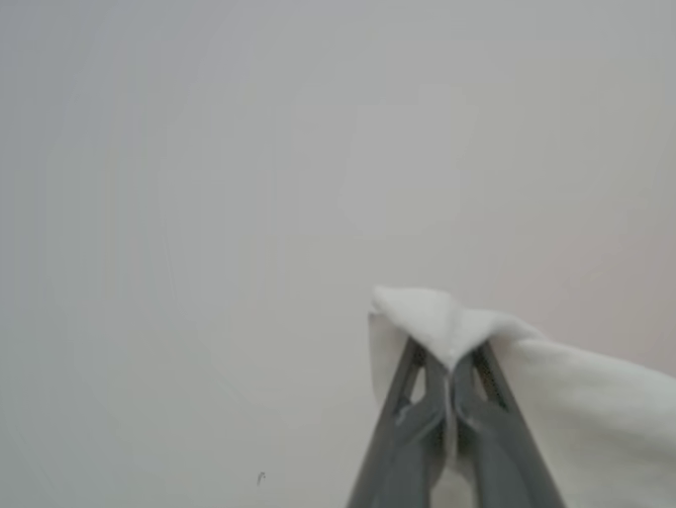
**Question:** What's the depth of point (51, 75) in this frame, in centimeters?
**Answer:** 37.4 cm

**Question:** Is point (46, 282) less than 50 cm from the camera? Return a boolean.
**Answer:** true

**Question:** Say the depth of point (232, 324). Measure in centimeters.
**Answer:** 34.7 cm

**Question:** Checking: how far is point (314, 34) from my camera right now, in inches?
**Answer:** 14.5 in

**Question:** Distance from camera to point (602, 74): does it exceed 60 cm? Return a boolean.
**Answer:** false

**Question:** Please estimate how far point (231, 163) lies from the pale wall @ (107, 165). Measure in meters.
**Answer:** 0.078 m

